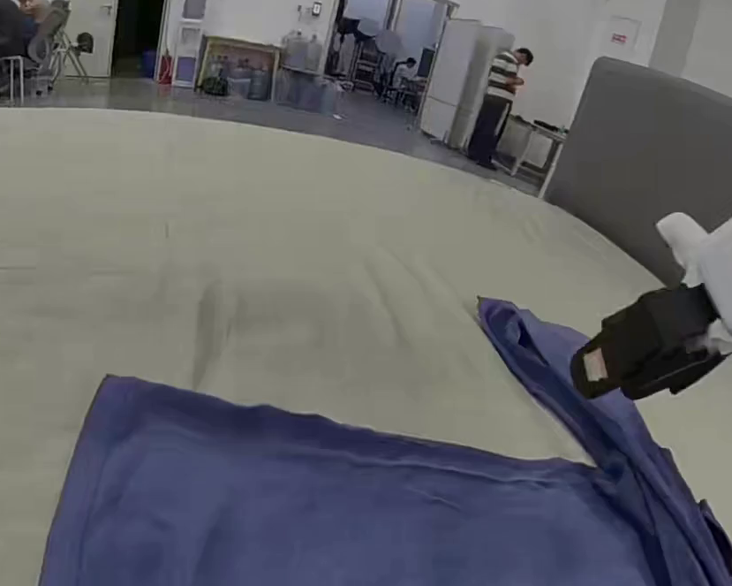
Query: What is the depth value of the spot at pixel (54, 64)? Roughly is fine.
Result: 4.7 metres
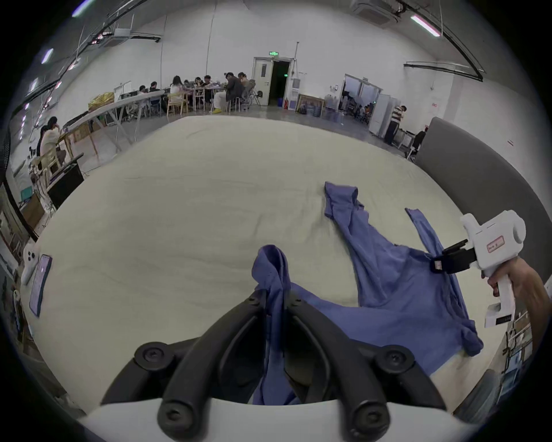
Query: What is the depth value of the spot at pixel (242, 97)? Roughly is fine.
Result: 3.9 metres
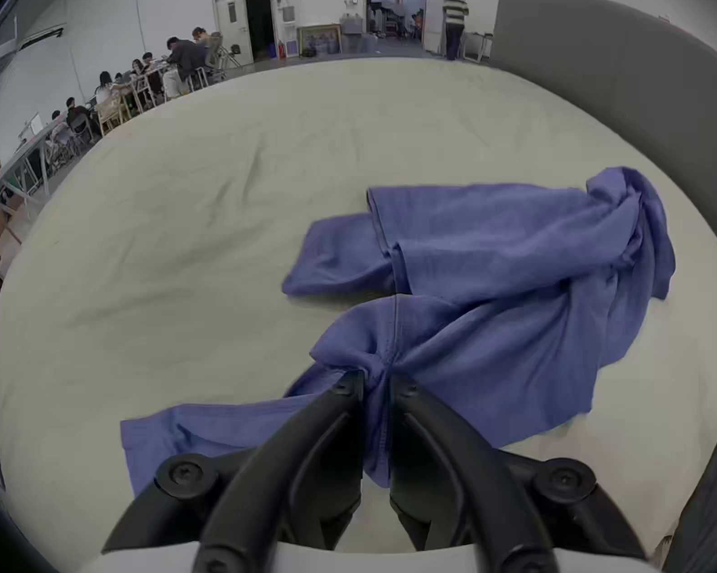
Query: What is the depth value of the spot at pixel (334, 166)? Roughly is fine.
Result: 0.3 metres
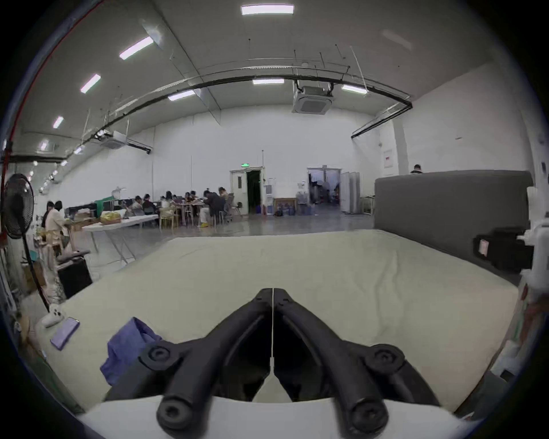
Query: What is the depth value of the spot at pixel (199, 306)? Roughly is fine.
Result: 0.5 metres
